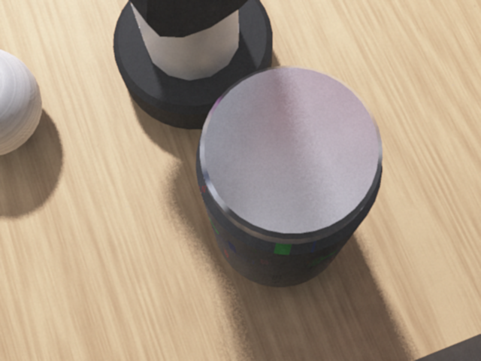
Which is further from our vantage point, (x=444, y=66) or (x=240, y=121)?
(x=444, y=66)

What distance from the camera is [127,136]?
1.412 ft

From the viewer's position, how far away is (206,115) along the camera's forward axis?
0.40 m

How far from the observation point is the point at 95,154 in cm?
42.8

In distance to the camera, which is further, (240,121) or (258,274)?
(258,274)

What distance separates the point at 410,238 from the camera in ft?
1.34

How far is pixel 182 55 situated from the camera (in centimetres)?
36.9

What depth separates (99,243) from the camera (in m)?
0.41

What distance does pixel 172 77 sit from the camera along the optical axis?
40.3cm

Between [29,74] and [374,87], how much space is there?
0.22 metres

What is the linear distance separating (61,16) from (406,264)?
283 millimetres

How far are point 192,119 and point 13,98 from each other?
10.6 cm

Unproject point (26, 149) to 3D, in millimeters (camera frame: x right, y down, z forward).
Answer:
(-139, -20, 430)

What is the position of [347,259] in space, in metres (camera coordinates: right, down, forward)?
(0.066, 0.049, 0.406)

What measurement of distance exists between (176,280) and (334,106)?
0.18m

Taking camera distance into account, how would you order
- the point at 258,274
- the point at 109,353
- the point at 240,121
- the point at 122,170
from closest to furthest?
the point at 240,121 < the point at 258,274 < the point at 109,353 < the point at 122,170

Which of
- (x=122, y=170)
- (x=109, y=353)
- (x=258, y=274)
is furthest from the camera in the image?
(x=122, y=170)

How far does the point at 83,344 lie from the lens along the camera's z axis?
1.299ft

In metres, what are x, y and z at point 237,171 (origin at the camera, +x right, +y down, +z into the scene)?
(-0.001, -0.003, 0.265)

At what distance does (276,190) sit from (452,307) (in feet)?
0.62

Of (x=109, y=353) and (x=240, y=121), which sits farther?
(x=109, y=353)

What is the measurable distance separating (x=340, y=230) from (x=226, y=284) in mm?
145

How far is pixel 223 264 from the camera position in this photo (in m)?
0.41
